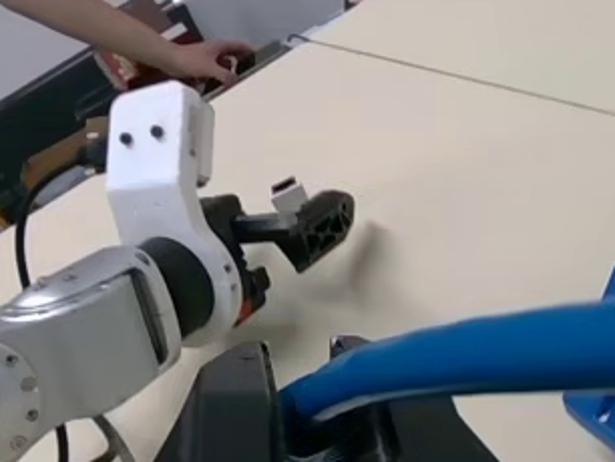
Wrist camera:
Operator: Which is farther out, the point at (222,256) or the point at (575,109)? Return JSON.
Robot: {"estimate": "point at (575,109)"}
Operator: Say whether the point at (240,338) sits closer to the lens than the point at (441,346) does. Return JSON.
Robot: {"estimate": false}
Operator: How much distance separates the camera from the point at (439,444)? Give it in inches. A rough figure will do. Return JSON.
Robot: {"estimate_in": 3}
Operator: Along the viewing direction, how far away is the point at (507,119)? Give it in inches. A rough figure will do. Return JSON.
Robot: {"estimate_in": 18}
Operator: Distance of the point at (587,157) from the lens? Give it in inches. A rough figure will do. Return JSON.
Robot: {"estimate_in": 15}
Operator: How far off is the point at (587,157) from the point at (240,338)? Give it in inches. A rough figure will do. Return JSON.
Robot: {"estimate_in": 7}
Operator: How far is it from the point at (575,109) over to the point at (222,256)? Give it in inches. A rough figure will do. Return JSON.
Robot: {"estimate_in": 8}
